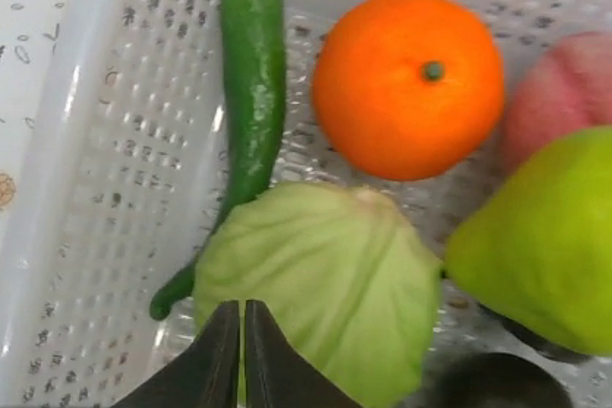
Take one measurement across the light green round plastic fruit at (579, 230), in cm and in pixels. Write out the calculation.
Real span ≈ 6.4 cm
Edge pixels: (579, 130), (579, 351)
Span in the image = 351 − 130 = 221 px
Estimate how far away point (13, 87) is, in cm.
28.4
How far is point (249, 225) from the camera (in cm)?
21.5
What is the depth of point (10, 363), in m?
0.186
